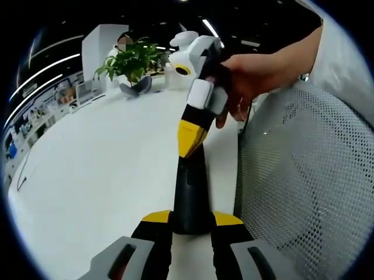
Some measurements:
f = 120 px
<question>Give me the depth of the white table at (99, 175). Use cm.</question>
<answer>Roughly 16.0 cm.</answer>
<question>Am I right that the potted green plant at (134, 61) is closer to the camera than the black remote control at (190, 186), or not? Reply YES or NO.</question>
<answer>NO</answer>
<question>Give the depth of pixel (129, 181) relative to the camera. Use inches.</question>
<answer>Pixel (129, 181) sits about 6.2 in away.</answer>
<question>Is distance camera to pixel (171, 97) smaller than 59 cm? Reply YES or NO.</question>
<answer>YES</answer>
